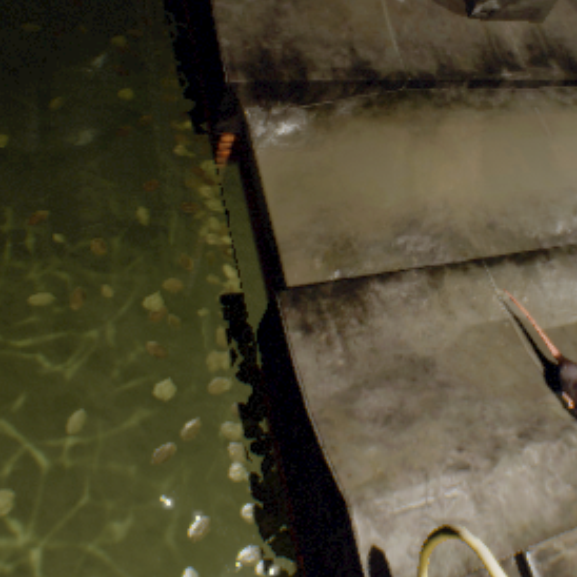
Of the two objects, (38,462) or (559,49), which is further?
(38,462)

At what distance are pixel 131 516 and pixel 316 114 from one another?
4.86m

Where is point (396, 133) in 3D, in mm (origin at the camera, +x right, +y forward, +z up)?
(849, 5110, 1215)

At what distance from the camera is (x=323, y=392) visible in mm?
3861

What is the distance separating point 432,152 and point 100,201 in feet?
18.5

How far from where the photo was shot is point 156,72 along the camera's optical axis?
8.81 m

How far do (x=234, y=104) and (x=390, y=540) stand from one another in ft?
10.4

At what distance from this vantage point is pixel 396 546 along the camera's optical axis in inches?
131

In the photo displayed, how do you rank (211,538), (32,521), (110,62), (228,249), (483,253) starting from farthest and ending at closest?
(110,62) → (32,521) → (211,538) → (228,249) → (483,253)

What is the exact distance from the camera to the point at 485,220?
485cm

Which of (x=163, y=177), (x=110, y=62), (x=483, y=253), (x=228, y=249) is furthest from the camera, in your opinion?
(x=110, y=62)

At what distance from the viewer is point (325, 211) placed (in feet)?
15.9

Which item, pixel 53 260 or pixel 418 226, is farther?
pixel 53 260

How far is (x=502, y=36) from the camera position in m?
5.62

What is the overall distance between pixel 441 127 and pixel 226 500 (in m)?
3.93

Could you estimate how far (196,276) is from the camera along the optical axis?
25.5 ft

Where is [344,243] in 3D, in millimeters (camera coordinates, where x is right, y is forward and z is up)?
(406, 4758, 335)

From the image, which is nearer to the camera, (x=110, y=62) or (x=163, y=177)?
(x=163, y=177)

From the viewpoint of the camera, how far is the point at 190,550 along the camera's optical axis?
304 inches

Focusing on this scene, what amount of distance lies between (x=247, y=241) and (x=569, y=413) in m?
3.05

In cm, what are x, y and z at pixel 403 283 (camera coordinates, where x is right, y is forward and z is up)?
(75, 433, 5)

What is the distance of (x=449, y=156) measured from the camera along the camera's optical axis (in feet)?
16.6

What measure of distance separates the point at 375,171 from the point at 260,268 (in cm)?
126
